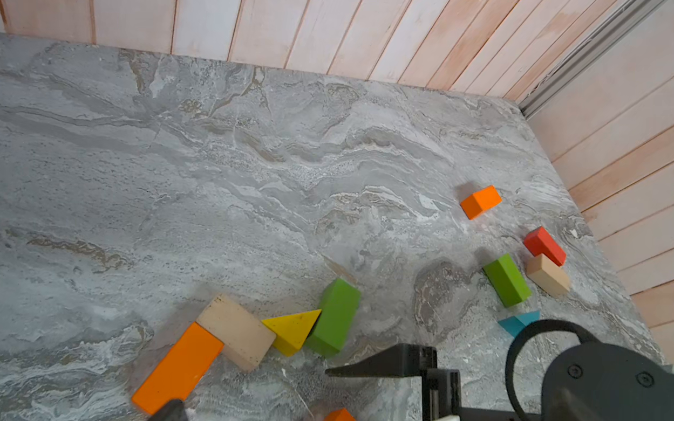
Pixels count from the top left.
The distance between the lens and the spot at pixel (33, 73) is 0.353 m.
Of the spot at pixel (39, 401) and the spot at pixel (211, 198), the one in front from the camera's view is the spot at pixel (39, 401).
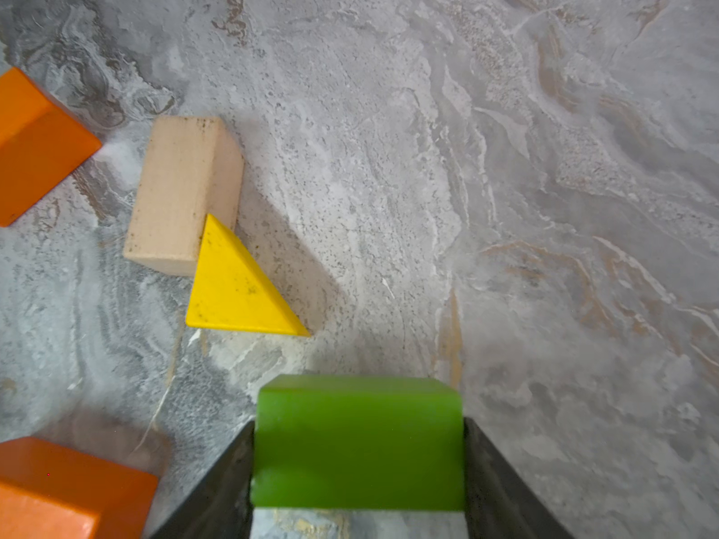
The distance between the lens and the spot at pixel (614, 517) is 0.117 m.
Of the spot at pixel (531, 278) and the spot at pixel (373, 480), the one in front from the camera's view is the spot at pixel (373, 480).
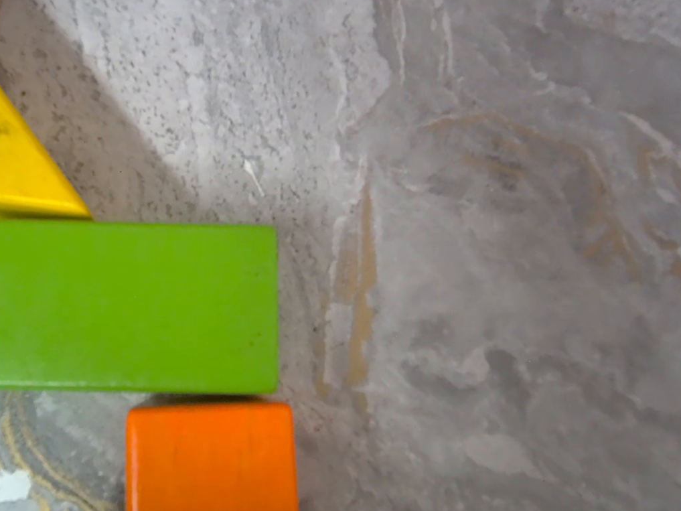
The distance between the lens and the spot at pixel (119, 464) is 0.092 m.
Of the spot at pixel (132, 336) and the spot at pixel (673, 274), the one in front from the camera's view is the spot at pixel (132, 336).
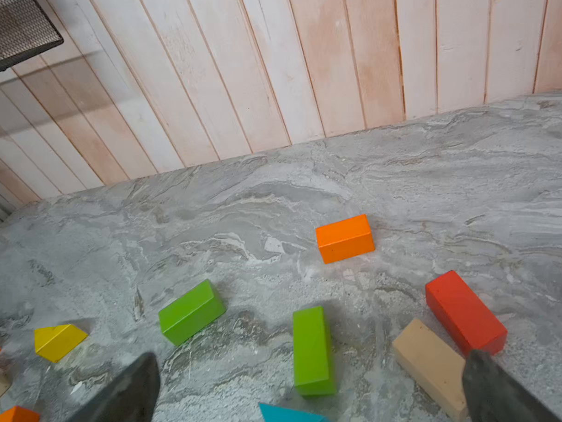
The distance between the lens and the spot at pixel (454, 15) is 0.377 m.
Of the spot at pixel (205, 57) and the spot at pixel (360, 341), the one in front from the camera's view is the spot at pixel (360, 341).
